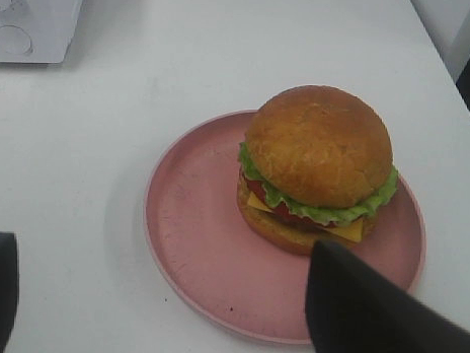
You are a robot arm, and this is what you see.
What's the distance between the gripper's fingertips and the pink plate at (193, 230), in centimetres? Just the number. 27.4
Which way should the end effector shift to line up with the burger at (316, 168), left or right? right
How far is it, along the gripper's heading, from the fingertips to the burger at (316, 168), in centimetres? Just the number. 19.5
